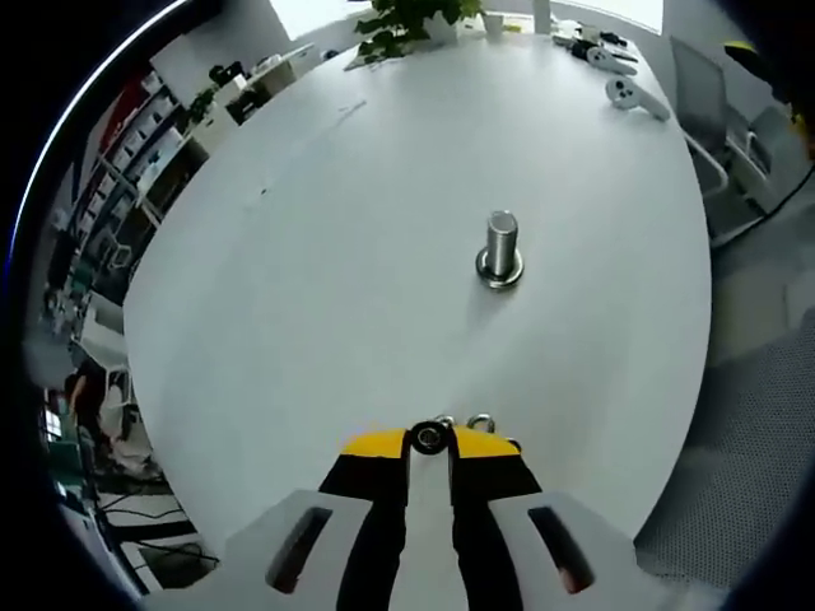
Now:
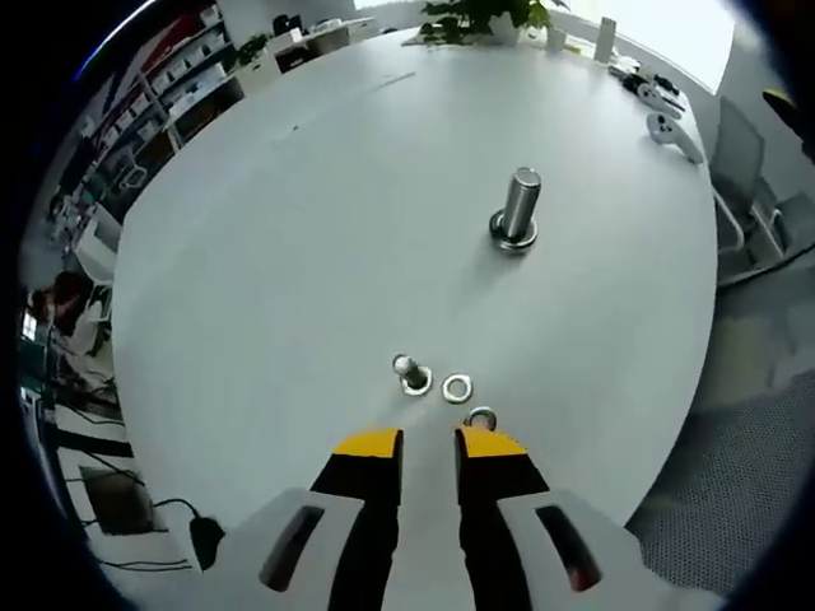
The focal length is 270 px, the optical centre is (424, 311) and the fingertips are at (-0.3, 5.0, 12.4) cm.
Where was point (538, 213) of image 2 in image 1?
[519, 245]
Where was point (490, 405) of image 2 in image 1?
[490, 415]
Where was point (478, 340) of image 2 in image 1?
[484, 376]
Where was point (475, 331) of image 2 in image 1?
[481, 369]
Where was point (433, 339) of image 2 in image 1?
[443, 382]
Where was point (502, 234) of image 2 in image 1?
[489, 274]
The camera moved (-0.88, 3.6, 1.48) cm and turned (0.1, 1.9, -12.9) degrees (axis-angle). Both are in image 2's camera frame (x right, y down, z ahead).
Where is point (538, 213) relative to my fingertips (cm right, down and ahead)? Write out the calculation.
Match in image 1: (519, 245)
Lens distortion: too large to triangulate
Depth ≈ 20.3 cm
Right of the camera ≈ 9.6 cm
Down from the camera ≈ -8.3 cm
Offset = (right, down, depth) − fingertips = (9.6, -8.3, 20.3) − (-0.3, 5.0, 12.4) = (9.9, -13.3, 7.9) cm
If I closed now, would that point be between the fingertips? no
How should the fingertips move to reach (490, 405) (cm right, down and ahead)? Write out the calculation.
Match in image 1: (490, 415)
Lens distortion: too large to triangulate
Depth ≈ 15.4 cm
Right of the camera ≈ 4.0 cm
Down from the camera ≈ 5.7 cm
Offset = (right, down, depth) − fingertips = (4.0, 5.7, 15.4) − (-0.3, 5.0, 12.4) = (4.3, 0.7, 3.0) cm
If I closed now, would that point be between the fingertips? no
